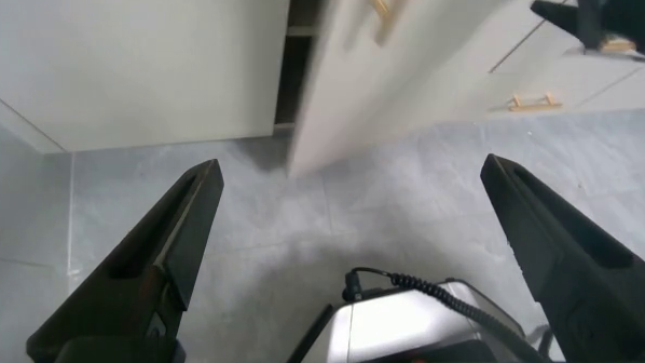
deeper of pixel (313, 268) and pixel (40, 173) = pixel (313, 268)
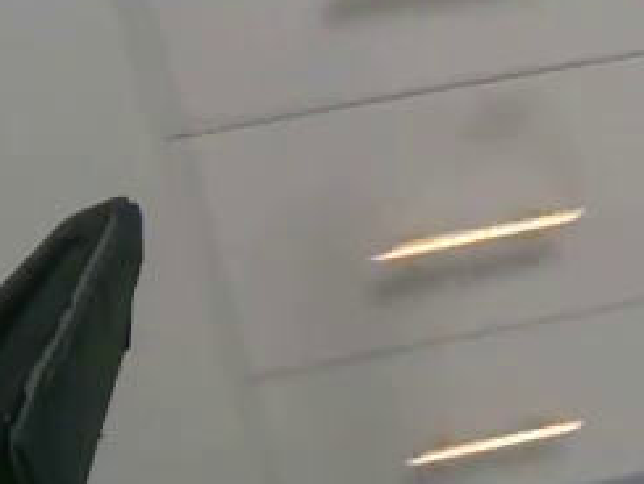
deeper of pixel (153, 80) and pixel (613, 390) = pixel (613, 390)
